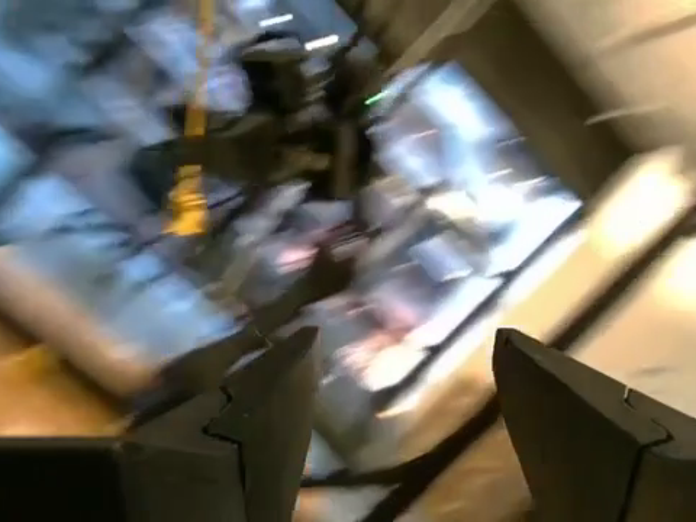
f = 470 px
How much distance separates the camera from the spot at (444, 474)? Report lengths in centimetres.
73 cm.
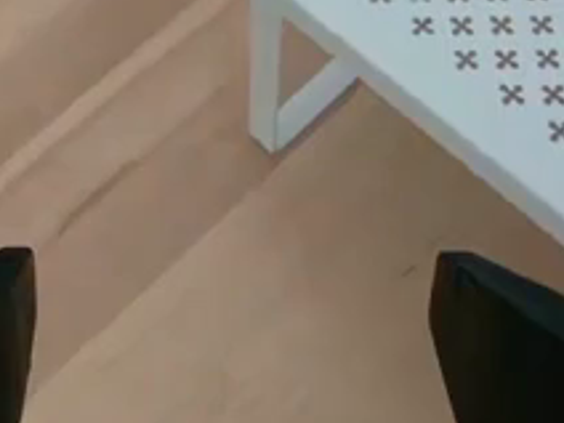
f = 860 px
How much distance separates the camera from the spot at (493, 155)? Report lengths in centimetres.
24 cm.
